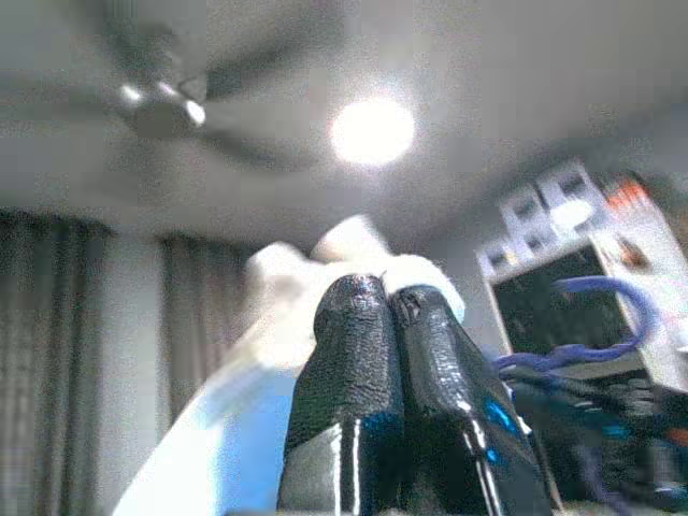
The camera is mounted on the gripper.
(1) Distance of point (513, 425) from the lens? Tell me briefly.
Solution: The depth is 6.1 centimeters.
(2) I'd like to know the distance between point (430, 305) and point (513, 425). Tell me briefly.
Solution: Somewhere around 2.5 centimeters.
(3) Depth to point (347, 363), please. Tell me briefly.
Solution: Somewhere near 6.3 centimeters.
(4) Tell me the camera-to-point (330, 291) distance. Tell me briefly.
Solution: Roughly 8.8 centimeters from the viewpoint.
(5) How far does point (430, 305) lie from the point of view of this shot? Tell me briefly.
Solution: Estimated at 7.9 centimeters.
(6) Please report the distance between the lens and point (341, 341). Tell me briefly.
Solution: Roughly 6.8 centimeters from the viewpoint.
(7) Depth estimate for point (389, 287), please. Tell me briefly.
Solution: 8.9 centimeters from the camera.
